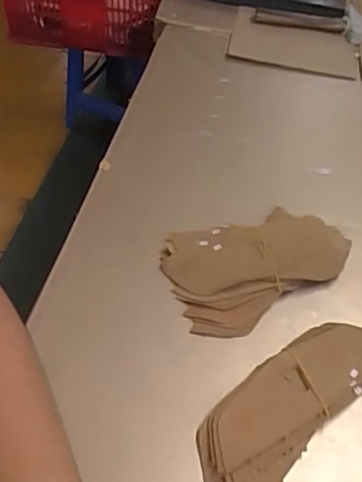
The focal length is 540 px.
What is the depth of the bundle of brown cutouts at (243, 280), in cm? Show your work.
Opposite edges: (173, 290), (351, 247)
Real span ≈ 18.6 cm
Span in pixels = √((351 − 173)² + (290 − 247)²) = 183 px
Depth = focal length × real span ÷ span in pixels = 540 × 18.6 ÷ 183 = 54.9 cm
